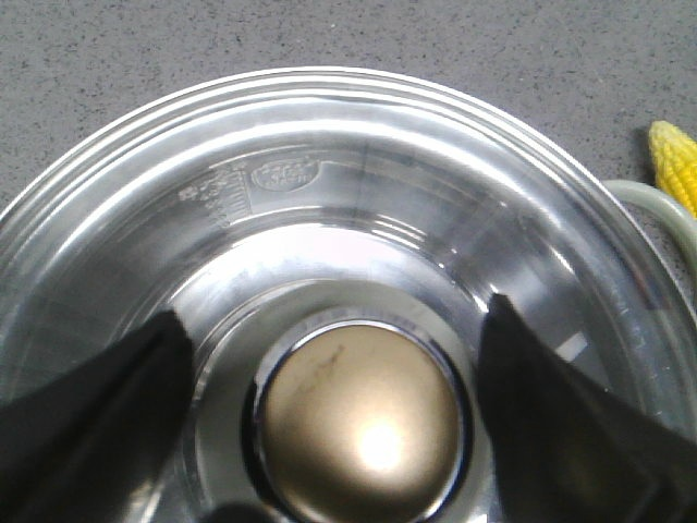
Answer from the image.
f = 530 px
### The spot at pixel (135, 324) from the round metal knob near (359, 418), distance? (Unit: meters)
Roughly 0.134 m

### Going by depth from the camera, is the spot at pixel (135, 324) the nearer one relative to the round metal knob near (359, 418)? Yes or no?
No

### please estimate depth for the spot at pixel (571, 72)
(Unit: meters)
Roughly 0.389 m

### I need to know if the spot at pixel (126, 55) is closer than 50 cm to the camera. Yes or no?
Yes

